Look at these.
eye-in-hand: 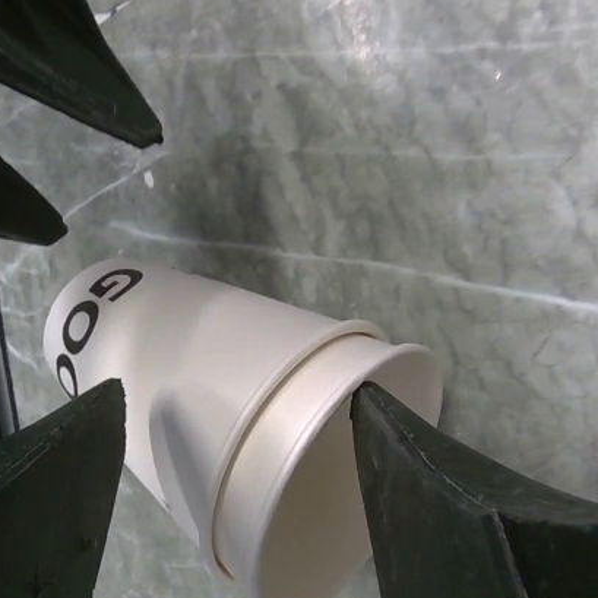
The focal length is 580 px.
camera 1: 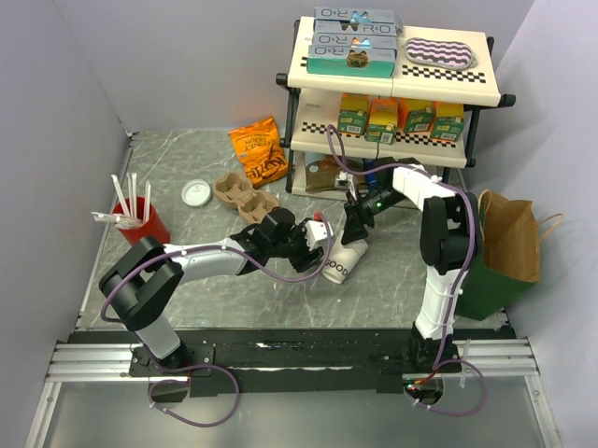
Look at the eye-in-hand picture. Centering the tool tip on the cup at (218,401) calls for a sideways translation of 0.005 metres left.
